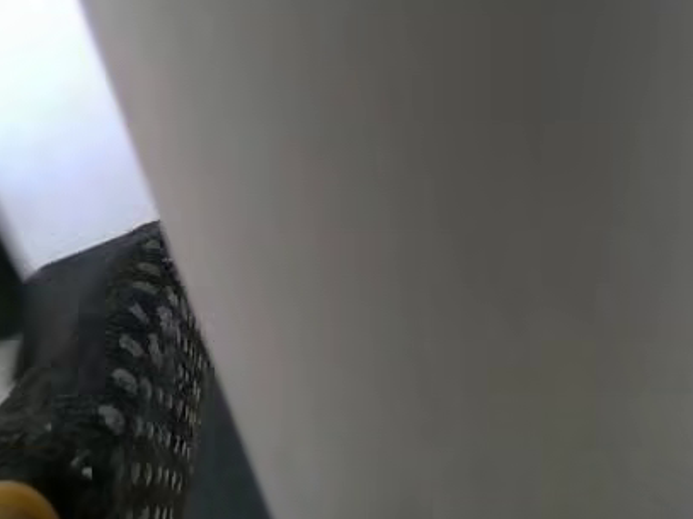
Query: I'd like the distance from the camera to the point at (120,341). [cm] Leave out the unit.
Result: 7
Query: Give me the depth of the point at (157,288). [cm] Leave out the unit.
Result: 7
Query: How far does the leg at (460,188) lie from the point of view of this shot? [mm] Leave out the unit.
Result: 51
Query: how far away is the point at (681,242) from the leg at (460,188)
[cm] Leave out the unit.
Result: 2
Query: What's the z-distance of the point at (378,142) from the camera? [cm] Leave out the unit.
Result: 5
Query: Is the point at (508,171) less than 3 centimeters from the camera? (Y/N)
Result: N
